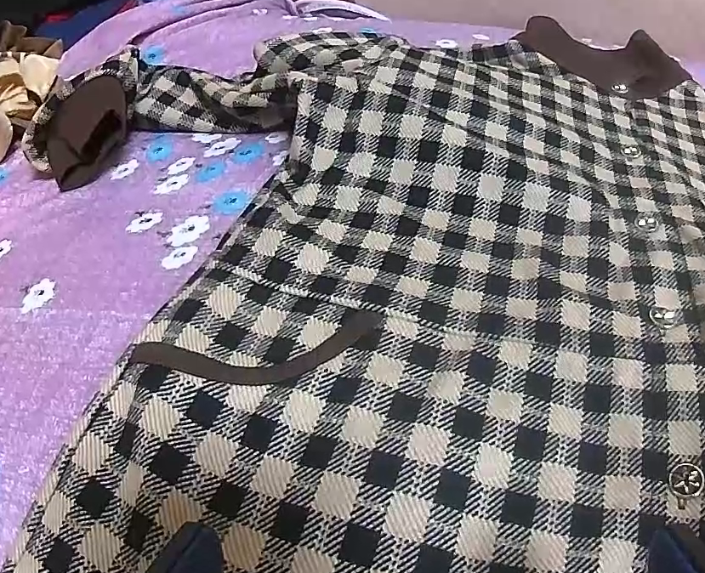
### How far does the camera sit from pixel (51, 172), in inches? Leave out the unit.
14.7

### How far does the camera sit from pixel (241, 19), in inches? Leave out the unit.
22.3

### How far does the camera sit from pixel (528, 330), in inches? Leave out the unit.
8.9

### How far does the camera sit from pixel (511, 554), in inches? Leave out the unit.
6.1

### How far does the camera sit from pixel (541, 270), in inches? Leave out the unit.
9.9

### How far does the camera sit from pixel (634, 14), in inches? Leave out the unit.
21.3

